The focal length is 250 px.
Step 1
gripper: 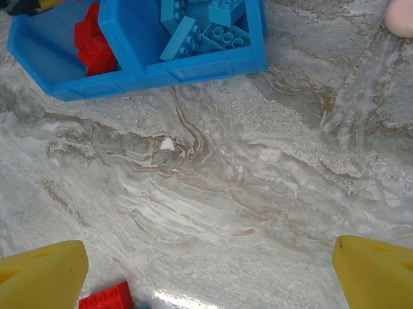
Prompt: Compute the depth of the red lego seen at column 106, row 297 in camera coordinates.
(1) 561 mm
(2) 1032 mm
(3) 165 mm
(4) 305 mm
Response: (4) 305 mm

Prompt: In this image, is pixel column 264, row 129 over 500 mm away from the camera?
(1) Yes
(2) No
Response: (2) No

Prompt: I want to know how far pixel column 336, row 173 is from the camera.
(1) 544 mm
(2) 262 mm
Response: (2) 262 mm

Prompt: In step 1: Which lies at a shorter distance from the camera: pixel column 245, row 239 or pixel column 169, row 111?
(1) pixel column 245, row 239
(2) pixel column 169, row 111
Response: (1) pixel column 245, row 239

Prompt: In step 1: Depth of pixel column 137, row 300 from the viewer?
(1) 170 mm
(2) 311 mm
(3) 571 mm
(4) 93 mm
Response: (2) 311 mm

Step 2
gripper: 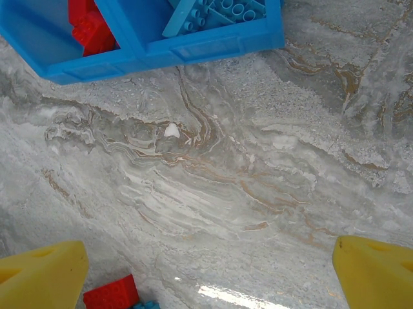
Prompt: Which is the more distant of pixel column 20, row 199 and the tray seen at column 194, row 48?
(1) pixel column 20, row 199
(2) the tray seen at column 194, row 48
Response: (1) pixel column 20, row 199

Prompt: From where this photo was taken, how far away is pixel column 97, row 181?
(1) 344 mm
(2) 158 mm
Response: (1) 344 mm

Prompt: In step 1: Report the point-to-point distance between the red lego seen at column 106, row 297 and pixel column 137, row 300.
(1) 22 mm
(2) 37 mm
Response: (2) 37 mm

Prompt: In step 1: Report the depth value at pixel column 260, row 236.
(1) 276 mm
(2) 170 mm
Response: (1) 276 mm

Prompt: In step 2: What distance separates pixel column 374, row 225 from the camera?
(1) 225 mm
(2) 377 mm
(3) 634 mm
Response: (1) 225 mm

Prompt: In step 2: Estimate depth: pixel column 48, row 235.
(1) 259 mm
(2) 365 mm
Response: (2) 365 mm

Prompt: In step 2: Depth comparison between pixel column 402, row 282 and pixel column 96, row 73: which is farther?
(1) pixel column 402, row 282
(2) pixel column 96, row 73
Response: (2) pixel column 96, row 73

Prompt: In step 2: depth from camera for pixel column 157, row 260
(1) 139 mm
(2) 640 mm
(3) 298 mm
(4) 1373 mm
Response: (3) 298 mm

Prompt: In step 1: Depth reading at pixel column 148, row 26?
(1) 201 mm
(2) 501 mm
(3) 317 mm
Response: (3) 317 mm

